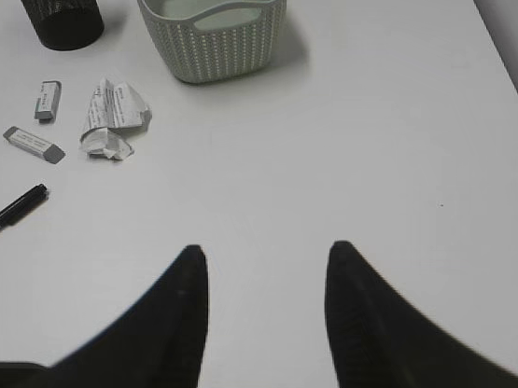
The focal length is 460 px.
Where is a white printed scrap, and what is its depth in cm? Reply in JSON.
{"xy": [117, 107], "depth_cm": 44.8}
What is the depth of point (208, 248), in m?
0.379
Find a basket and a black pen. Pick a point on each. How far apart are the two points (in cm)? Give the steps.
Basket: pixel (214, 27), depth ≈ 48.2 cm
Black pen: pixel (8, 216), depth ≈ 39.3 cm
Offset across the image ≈ 25.2 cm
Depth offset = 48.2 − 39.3 = 8.9 cm
Straight-line distance = √(offset across the image² + depth offset²) = √(25.2² + 8.9²) = 26.7 cm
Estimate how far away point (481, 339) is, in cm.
33.4
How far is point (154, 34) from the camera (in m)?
0.468
